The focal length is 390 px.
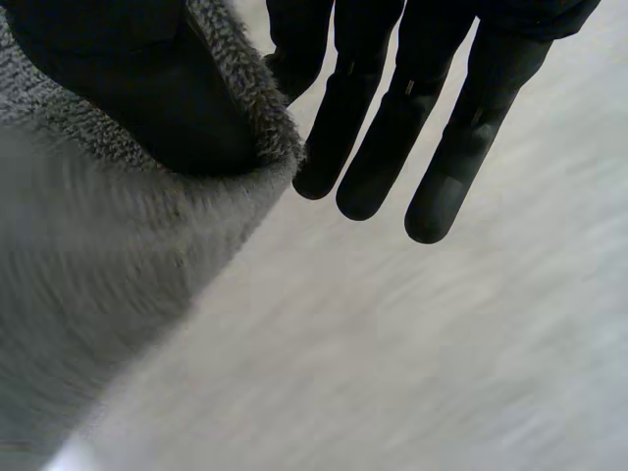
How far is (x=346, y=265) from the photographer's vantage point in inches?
21.53

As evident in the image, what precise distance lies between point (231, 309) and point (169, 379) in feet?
0.418

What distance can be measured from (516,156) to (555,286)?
20.0 centimetres

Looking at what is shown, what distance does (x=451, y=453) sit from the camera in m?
0.553

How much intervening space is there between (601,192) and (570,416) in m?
0.336

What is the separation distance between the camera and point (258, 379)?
1.762 ft

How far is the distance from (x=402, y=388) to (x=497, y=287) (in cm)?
20.0

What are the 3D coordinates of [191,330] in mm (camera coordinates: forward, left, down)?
(532, 164, 135)

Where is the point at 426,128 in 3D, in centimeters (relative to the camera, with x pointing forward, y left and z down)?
(55.6, -16.7, -15.0)

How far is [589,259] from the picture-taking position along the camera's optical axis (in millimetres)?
571

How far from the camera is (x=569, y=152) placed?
1.867 feet

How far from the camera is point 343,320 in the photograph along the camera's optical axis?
546 mm

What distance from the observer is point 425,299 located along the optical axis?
21.80 inches

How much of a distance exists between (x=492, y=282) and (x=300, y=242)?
0.933ft

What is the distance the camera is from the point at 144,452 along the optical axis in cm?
52.5

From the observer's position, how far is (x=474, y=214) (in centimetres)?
56.0

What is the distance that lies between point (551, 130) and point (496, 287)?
0.814 ft

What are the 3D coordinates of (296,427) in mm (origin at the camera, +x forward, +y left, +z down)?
(539, 19, 273)
